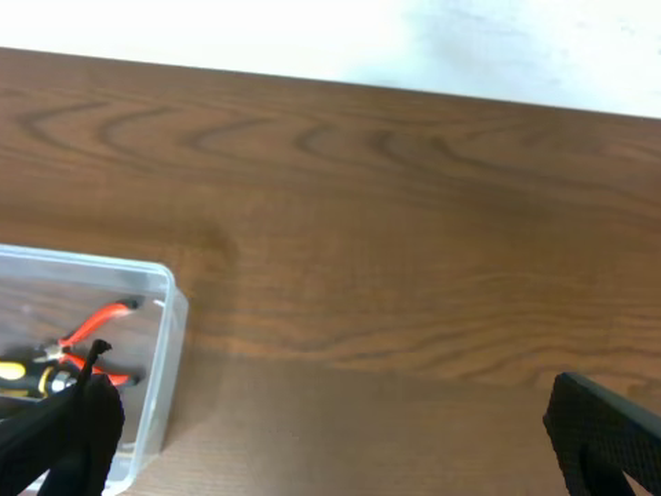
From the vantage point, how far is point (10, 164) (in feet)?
1.715

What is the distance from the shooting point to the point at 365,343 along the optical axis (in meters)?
0.477

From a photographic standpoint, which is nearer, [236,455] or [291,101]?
[236,455]

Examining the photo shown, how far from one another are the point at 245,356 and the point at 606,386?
38.5 centimetres

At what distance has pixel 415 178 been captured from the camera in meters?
0.539

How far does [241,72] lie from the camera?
573mm

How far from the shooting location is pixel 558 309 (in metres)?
0.497

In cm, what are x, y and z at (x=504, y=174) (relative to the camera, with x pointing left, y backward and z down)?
(-21.3, -54.5, -9.0)

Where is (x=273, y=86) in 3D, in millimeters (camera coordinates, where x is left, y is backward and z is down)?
(73, -570, -207)

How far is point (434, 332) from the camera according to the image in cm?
48.3

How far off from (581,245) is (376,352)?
0.898 feet

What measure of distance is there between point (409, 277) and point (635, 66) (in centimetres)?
34.7

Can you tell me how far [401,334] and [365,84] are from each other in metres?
0.319

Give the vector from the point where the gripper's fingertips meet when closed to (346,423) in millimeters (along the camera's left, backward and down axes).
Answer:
(-16, -357, 143)

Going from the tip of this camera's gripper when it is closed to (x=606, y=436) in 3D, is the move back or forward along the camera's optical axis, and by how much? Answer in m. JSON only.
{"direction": "back", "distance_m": 0.019}

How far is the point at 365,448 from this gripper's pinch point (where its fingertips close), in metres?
0.390

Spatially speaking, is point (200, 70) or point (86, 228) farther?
point (200, 70)

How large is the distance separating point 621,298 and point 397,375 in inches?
10.78

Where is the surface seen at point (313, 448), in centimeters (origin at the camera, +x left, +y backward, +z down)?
(1.7, -44.4, 19.9)

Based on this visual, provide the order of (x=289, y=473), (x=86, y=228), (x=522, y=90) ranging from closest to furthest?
(x=289, y=473), (x=86, y=228), (x=522, y=90)

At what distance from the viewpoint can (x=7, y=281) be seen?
1.583 ft

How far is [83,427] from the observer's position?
82mm

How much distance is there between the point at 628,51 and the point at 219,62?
1.541 ft

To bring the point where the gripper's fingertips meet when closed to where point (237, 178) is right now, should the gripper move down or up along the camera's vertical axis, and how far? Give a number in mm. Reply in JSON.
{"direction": "up", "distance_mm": 117}

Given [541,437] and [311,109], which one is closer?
[541,437]

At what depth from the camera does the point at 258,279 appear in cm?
49.4

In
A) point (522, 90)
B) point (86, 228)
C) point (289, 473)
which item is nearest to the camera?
point (289, 473)
